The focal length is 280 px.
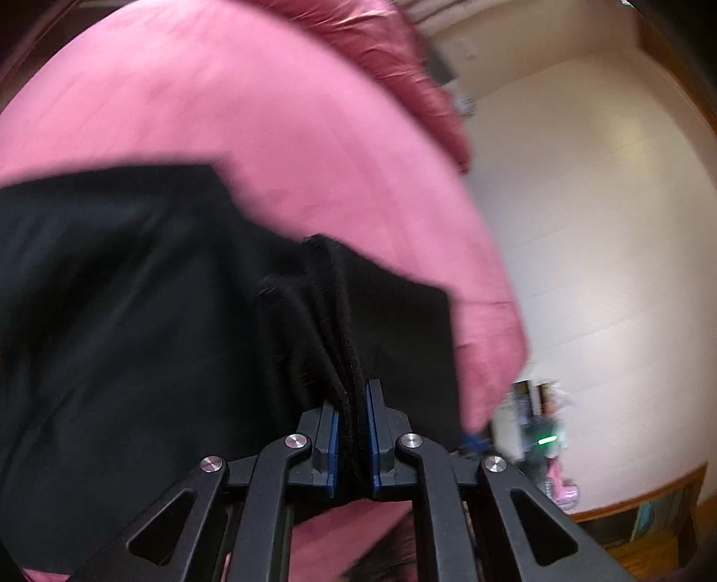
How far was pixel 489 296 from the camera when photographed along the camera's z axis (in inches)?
29.93

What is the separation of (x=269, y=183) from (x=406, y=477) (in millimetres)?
269

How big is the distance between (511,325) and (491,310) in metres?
0.29

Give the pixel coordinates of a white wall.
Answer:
(605, 224)

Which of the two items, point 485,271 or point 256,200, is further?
point 485,271

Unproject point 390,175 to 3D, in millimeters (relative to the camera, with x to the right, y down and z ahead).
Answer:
(73, -263, 483)

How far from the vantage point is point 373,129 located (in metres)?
0.54

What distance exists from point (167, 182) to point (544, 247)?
216.2cm

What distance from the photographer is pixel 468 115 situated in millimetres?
1861

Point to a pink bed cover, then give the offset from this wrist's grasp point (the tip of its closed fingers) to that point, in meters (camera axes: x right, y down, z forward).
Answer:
(224, 112), offset (-0.144, -0.260, 0.095)

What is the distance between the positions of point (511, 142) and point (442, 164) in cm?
140.5

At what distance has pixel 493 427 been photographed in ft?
5.09

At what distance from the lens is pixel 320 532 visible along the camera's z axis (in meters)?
0.17

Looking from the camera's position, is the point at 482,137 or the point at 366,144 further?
the point at 482,137

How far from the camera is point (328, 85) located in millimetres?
463

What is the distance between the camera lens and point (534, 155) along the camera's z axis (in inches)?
62.66

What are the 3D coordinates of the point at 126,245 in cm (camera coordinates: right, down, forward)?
(-13.6, -4.0, 12.0)

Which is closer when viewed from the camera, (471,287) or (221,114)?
(221,114)

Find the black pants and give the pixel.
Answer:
(134, 313)

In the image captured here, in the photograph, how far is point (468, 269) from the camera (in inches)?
26.40
